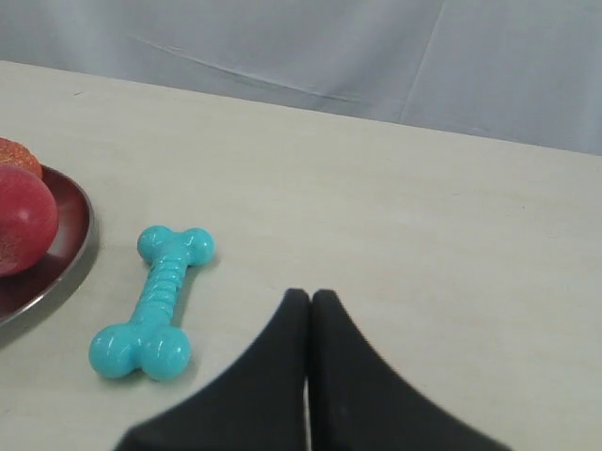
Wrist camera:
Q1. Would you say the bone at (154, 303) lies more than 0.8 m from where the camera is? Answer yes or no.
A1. no

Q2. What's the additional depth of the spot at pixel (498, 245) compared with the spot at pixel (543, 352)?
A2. 0.104 m

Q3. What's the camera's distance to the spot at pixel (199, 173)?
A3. 0.504 m

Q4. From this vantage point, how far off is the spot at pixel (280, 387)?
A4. 0.071 m

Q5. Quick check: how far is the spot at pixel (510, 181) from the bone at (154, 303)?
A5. 0.446 m

